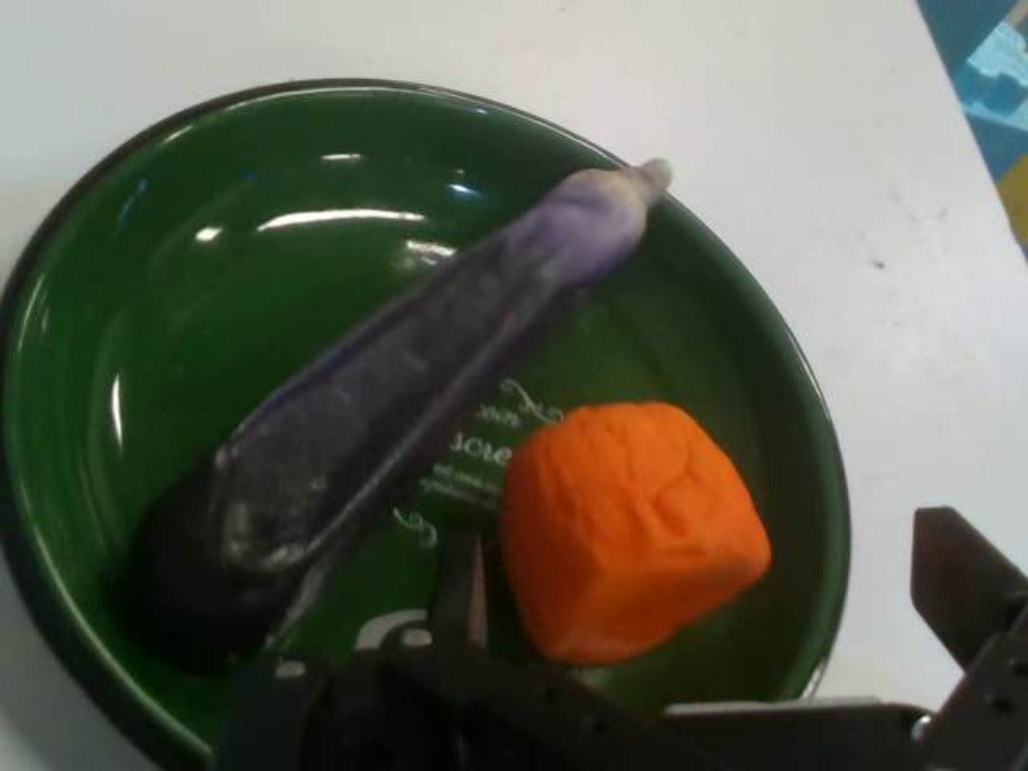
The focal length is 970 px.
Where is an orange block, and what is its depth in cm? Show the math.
Location: (632, 530)
Edges: (511, 587), (732, 461)
Apparent span = √((732 - 511)² + (587 - 461)²) = 254 px
Real span ≈ 6.3 cm
Distance = focal length · real span / apparent span = 970 · 6.3 / 254 = 24.1 cm
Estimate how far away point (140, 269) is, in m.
0.258
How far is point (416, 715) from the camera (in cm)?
11.9
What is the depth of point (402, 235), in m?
0.309
